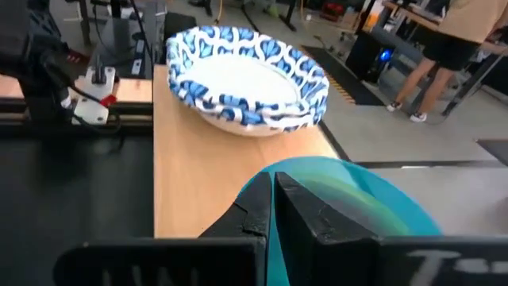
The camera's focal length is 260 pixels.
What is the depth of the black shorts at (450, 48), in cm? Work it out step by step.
Physical span ≈ 24.6 cm
Edge pixels: (446, 67), (454, 37)
Apparent span = sqrt((454 - 446)^2 + (67 - 37)^2) = 31 px
Depth = focal length * physical span / apparent span = 260 * 24.6 / 31 = 206.3 cm
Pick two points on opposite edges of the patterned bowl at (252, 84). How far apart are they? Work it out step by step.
Physical span ≈ 16.8 cm
Edge pixels: (168, 81), (328, 81)
Apparent span = 328 - 168 = 160 px
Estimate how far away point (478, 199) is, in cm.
180.6
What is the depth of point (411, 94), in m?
2.756
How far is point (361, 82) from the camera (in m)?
2.977
